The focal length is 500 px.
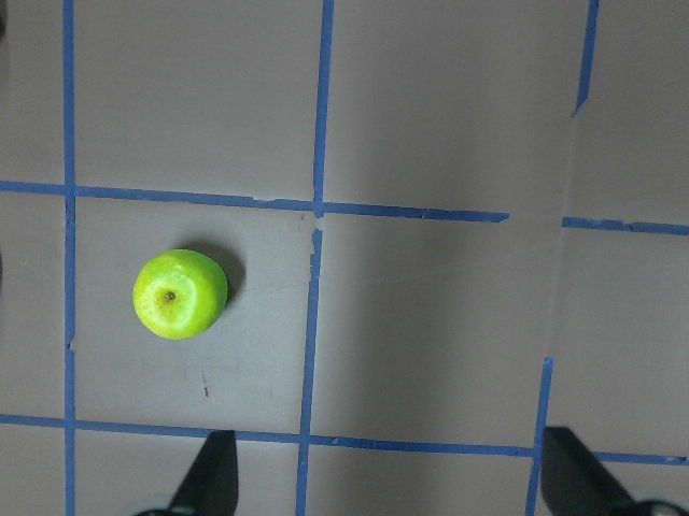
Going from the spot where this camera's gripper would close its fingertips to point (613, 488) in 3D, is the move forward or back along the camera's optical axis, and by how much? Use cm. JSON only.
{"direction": "back", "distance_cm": 4.9}

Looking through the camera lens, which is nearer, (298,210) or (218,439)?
(218,439)

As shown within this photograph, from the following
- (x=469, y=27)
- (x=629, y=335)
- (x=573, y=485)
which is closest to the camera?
(x=573, y=485)

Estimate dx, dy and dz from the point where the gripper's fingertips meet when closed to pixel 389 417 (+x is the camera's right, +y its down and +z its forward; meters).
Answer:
(0.028, 0.104, 0.343)

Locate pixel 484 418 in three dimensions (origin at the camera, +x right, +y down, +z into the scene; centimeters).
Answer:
(13.7, 16.4, 50.4)

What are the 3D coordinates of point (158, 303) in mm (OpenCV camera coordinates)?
(-166, 41, 433)

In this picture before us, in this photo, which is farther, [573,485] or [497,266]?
[497,266]

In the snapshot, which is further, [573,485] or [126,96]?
[126,96]

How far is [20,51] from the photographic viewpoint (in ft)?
1.493

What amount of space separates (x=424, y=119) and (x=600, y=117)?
16.4 cm

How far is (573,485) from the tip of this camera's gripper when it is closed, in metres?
0.057

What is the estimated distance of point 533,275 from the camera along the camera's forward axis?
19.04 inches

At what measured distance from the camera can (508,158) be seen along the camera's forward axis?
0.468 meters

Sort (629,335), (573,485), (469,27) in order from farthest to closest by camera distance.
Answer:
(629,335) > (469,27) > (573,485)

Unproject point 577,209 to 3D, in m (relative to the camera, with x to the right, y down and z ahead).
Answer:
(0.218, -0.046, 0.475)

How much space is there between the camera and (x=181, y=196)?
0.474 m

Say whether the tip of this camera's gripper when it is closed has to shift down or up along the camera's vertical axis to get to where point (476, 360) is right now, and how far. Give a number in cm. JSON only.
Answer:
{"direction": "down", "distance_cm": 4.5}

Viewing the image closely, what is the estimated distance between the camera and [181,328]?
0.439 metres

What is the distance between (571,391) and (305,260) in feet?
0.975

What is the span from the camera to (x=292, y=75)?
45.8 cm

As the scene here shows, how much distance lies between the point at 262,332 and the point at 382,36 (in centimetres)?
30.3

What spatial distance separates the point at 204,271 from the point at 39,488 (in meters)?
0.307

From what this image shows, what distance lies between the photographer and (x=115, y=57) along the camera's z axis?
1.496ft

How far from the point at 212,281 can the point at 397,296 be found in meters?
0.175

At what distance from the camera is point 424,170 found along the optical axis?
0.470 meters

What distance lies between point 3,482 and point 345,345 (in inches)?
15.11

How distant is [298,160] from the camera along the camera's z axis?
46.9 centimetres
